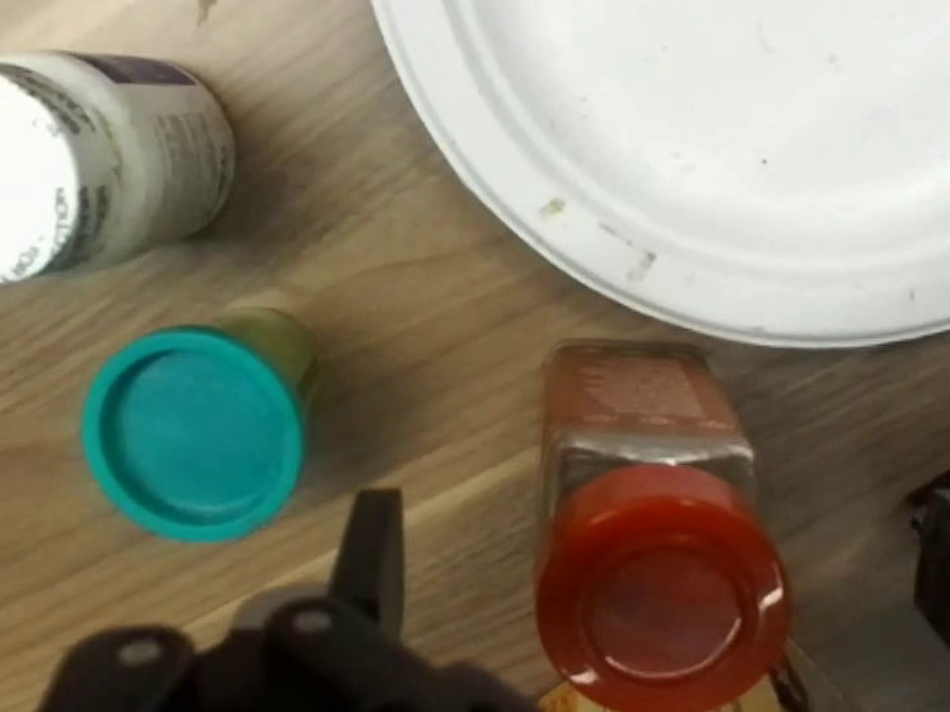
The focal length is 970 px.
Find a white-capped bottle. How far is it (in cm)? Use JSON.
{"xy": [52, 155], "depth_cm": 17.2}
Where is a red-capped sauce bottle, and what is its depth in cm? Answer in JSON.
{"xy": [663, 604], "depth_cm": 16.8}
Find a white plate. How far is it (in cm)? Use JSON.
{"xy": [822, 122], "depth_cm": 23.9}
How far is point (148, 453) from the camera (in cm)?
22.5
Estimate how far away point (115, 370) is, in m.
0.21
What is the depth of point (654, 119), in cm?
24.2
